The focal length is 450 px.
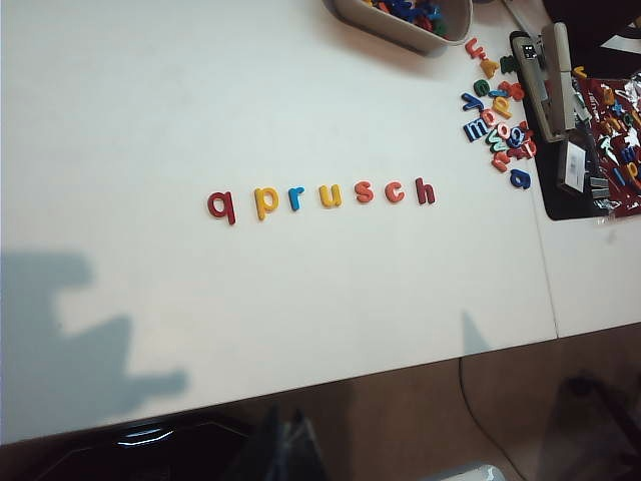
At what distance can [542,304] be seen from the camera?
0.604m

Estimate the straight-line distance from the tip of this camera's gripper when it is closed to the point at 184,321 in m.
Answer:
0.337

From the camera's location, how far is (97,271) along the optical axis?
15.19 inches

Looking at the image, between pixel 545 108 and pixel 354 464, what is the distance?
102.1cm

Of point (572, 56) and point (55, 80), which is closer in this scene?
point (55, 80)

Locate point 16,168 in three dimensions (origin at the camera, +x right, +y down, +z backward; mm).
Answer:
(-256, -60, -373)

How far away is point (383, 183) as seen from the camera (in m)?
0.528

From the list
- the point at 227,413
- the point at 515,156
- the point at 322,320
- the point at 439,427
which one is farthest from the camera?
the point at 439,427

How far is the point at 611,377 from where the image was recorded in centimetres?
174.9

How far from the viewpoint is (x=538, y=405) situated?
156.3 cm

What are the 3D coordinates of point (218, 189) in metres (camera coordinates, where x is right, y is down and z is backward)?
(-0.107, -0.051, -0.443)

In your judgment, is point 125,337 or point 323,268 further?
point 323,268

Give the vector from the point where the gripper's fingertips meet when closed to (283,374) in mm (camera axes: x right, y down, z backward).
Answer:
(-34, 90, -343)

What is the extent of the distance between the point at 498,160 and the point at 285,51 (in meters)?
0.312

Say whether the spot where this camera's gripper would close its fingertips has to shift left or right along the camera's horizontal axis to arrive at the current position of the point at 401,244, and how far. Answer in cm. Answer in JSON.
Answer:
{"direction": "right", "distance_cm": 9.2}

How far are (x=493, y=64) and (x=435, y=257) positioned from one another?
0.974 ft

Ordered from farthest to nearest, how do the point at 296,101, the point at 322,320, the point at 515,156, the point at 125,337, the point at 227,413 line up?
the point at 227,413
the point at 515,156
the point at 296,101
the point at 322,320
the point at 125,337

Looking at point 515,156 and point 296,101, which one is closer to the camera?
point 296,101

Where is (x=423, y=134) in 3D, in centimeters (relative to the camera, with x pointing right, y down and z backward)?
(11.7, -13.4, -56.8)

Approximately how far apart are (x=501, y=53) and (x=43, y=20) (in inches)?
22.34

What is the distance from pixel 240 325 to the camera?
1.407 ft

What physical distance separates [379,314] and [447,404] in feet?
3.442

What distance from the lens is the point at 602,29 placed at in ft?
2.354

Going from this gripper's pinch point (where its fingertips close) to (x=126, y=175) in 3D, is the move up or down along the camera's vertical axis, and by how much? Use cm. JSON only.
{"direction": "up", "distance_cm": 9.7}

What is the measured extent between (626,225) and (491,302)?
1.036 feet

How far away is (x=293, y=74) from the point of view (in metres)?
0.503

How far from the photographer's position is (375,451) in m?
1.277
